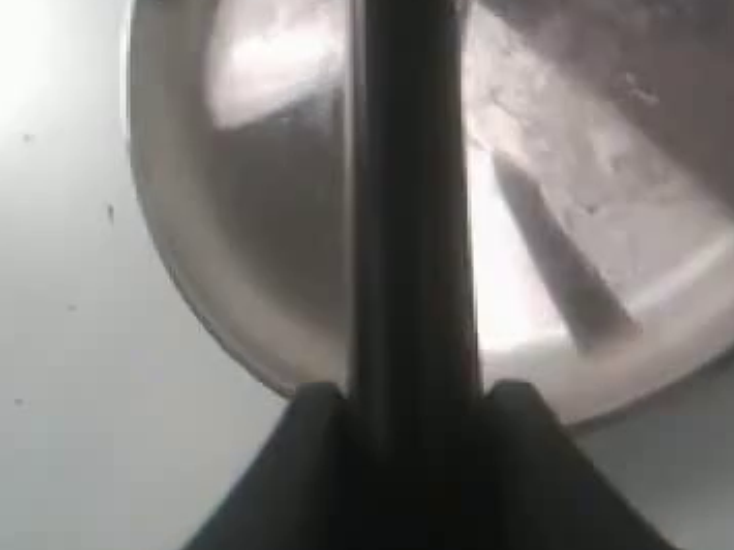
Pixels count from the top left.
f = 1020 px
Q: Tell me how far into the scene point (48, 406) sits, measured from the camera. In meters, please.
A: 0.374 metres
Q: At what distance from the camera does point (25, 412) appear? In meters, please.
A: 0.380 metres
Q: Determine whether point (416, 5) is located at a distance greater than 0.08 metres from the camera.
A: Yes
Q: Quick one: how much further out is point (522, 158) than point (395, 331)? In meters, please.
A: 0.176 metres
